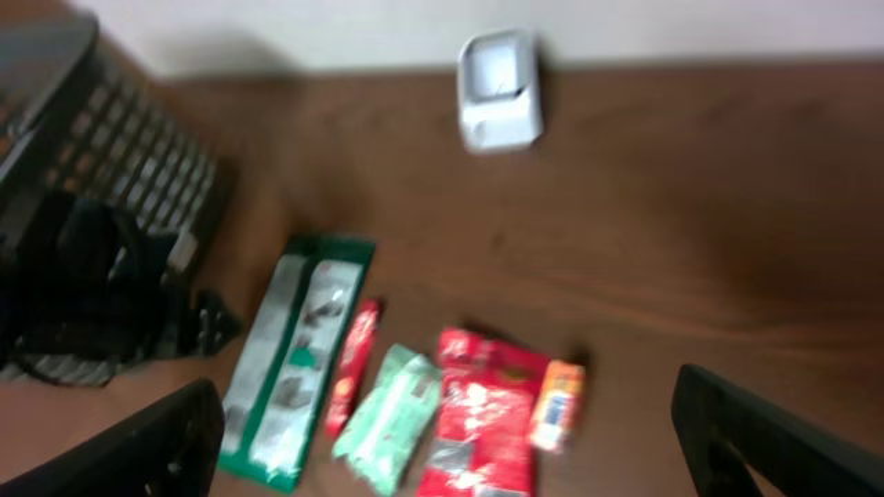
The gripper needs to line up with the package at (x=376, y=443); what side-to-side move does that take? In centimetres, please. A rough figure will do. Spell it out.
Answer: left six centimetres
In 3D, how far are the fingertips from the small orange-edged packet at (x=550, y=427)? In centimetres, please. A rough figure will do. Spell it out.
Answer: thirty-two centimetres
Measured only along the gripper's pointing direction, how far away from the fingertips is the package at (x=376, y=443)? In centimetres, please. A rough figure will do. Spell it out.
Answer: twenty-six centimetres
